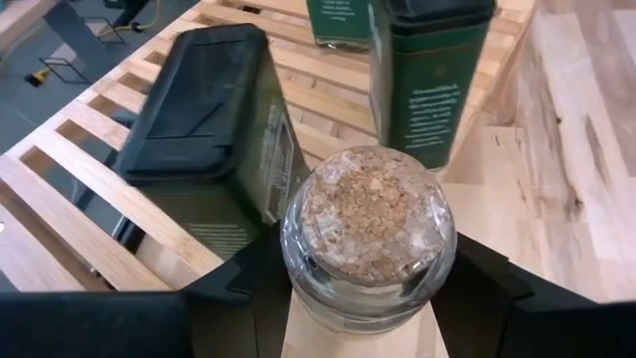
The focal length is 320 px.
The estimated width of the cork stopper near <374, 212> is 3 cm.
